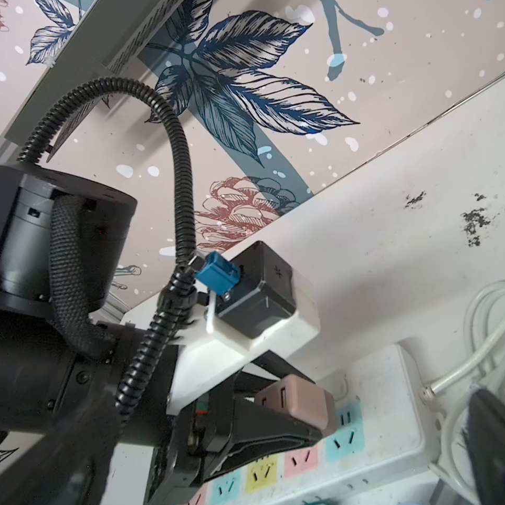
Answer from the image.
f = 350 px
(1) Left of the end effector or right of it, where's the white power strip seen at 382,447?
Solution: I'd say right.
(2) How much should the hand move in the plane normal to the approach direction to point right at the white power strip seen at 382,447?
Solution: Aligning the claw with the white power strip seen at 382,447 in the gripper's own frame takes 6.5 cm right and 16.2 cm down.
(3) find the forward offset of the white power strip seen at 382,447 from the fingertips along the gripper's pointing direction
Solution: The white power strip seen at 382,447 is 8.5 cm ahead.
